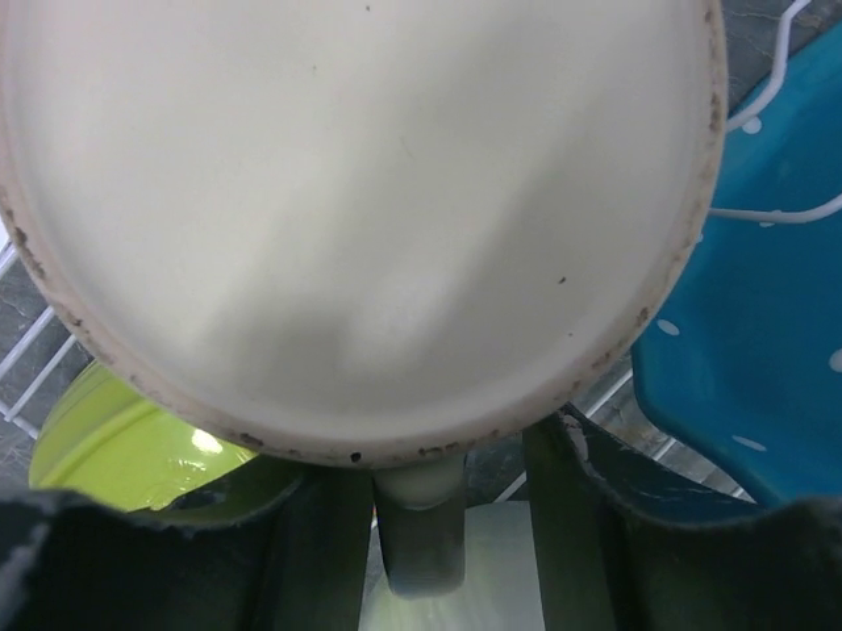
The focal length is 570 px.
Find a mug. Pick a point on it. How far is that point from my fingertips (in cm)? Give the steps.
Where the fingertips would meet: at (450, 388), depth ≈ 14.9 cm
Mug: at (340, 212), depth ≈ 8.0 cm
Ahead = object depth - fingertip depth = 8.0 - 14.9 = -6.9 cm
Right of the fingertips ≈ -1.5 cm
Down from the fingertips ≈ -3.3 cm
Total distance = √(ahead² + right² + down²) = √((-6.9)² + (-1.5)² + (-3.3)²) = 7.8 cm
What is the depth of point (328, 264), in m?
0.081
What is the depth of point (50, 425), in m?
0.158
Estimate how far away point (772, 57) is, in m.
0.206
